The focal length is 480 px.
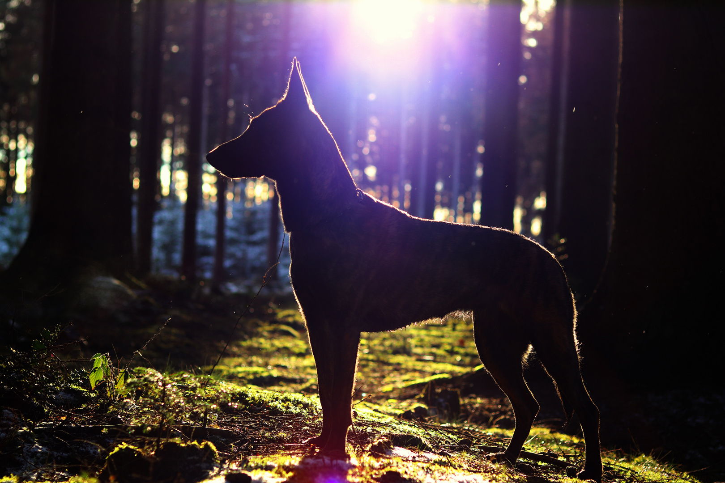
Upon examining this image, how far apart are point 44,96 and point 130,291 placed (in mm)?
12337

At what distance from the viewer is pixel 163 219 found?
120 ft

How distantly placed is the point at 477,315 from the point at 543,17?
3901cm

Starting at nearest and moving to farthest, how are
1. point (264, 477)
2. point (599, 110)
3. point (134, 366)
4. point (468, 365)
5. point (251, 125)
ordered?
point (264, 477) → point (251, 125) → point (134, 366) → point (468, 365) → point (599, 110)

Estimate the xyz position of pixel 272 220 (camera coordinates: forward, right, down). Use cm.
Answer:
(2558, -481, -114)

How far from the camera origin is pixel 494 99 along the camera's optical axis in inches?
464

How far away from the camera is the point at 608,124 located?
38.2 feet

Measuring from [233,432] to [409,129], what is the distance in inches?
1652

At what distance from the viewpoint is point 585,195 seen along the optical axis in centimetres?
1159

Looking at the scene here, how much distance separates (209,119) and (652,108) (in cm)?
3843

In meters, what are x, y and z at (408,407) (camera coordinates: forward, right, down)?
(6.02, 0.58, 2.10)

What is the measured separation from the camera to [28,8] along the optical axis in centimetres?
3111

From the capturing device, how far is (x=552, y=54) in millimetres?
18734

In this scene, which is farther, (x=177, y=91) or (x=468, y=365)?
(x=177, y=91)

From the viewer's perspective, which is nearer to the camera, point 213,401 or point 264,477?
point 264,477

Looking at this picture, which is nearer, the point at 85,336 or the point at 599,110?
the point at 85,336

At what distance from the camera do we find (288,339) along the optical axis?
10.8 m

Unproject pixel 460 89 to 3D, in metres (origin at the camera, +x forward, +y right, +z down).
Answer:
(28.12, 5.76, -8.95)

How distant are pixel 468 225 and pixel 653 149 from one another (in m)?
3.46

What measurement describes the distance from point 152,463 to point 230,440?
110cm

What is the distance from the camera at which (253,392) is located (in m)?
4.92

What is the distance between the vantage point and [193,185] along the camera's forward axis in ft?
50.0

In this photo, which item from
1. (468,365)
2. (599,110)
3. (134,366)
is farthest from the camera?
(599,110)
